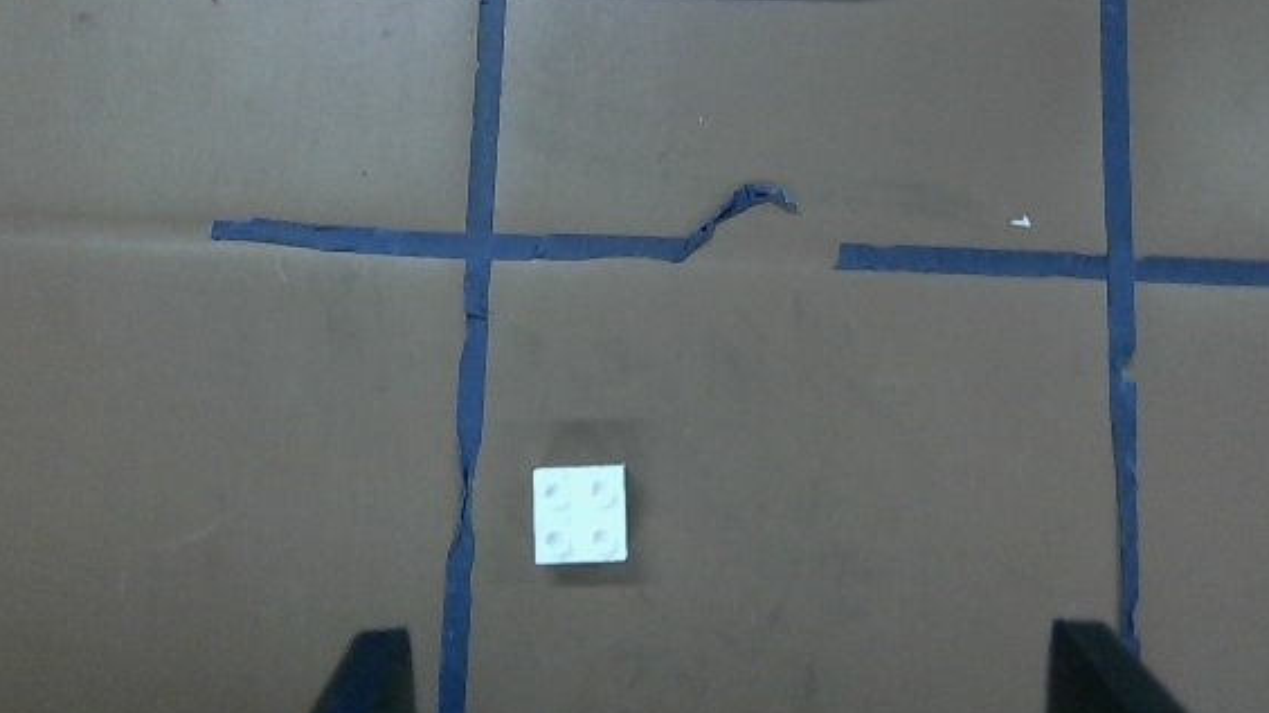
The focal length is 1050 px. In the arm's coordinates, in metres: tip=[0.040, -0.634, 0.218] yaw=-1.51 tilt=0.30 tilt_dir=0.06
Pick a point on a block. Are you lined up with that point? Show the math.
Block: pixel (581, 500)
Spot straight below the gripper: (687, 552)
Gap right in the picture ≈ -0.036 m
Gap up in the picture ≈ 0.019 m
Picture right, in the arm's axes = (cos(yaw), sin(yaw)) = (cos(-1.51), sin(-1.51)) = (0.061, -0.998)
Picture up, in the arm's axes = (-sin(yaw), cos(yaw)) = (0.998, 0.061)
Move = gap right × picture right + gap up × picture up = -0.036 × (0.061, -0.998) + 0.019 × (0.998, 0.061) = (0.017, 0.037) m
Target = tip + move = (0.040, -0.634) + (0.017, 0.037) = (0.057, -0.597) m
Length of the move = √(0.017² + 0.037²) = 0.041 m
Lined up (within 0.02 m)? 0.041 ≥ 0.02, so no
